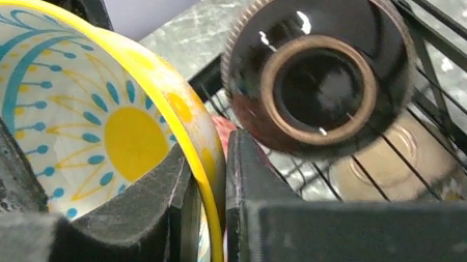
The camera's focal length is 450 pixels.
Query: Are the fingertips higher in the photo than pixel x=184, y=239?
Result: Yes.
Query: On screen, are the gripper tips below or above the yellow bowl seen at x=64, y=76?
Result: Below.
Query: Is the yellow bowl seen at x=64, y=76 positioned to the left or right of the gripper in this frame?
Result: Left.
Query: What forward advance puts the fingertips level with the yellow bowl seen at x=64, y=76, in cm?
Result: 2.1 centimeters.
